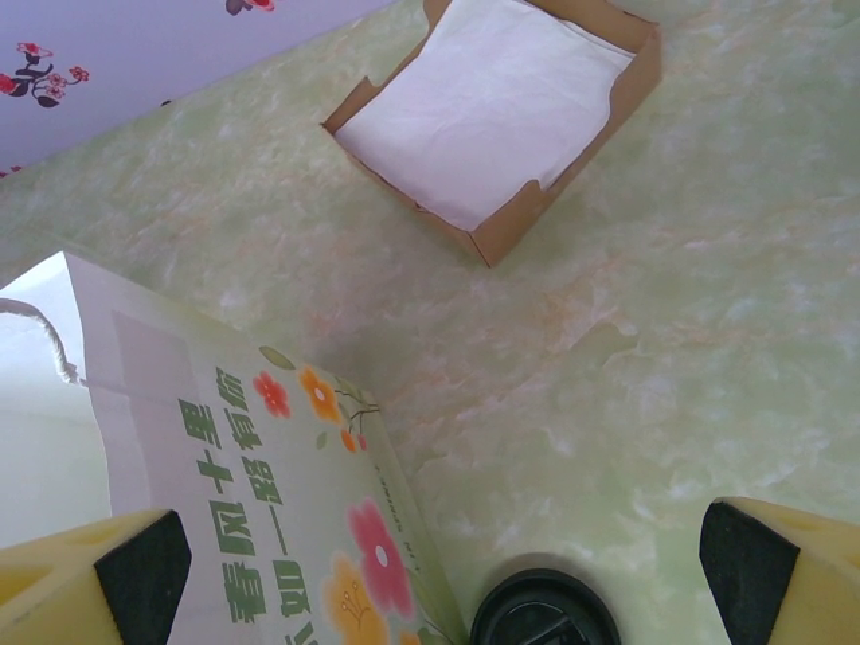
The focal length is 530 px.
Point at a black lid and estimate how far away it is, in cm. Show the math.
Position in the image: (544, 616)
Edges: (479, 606), (606, 606)
Span in pixels = 606 - 479 = 127 px
Physical span ≈ 7.7 cm
Distance from the camera = focal length * physical span / span in pixels = 530 * 7.7 / 127 = 32.1 cm
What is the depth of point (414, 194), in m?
0.44
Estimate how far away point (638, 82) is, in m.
0.39
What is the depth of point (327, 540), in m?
0.24
